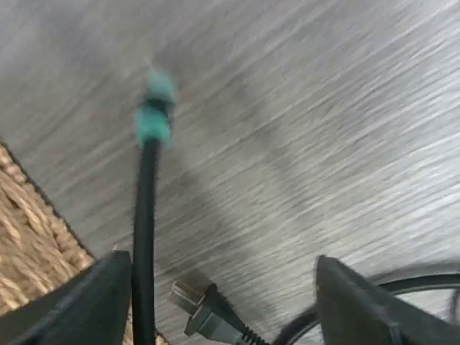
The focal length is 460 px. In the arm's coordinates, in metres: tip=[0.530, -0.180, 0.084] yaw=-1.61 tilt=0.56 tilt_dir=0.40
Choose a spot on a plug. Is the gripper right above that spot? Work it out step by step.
Plug: at (213, 318)
Going straight down, the gripper lands at: (260, 199)
Error right in the picture ≈ -0.019 m
Error up in the picture ≈ -0.058 m
Picture right, in the arm's axes = (cos(yaw), sin(yaw)) = (cos(-1.61), sin(-1.61)) = (-0.039, -0.999)
Picture up, in the arm's axes = (-sin(yaw), cos(yaw)) = (0.999, -0.039)
Move = error right × picture right + error up × picture up = -0.019 × (-0.039, -0.999) + (-0.058) × (0.999, -0.039) = (-0.057, 0.021) m
New position = tip + move = (0.530, -0.180) + (-0.057, 0.021) = (0.473, -0.159) m
Distance to move = √((-0.057)² + 0.021²) = 0.061 m
Lined up (within 0.02 m)? 0.061 ≥ 0.02, so no
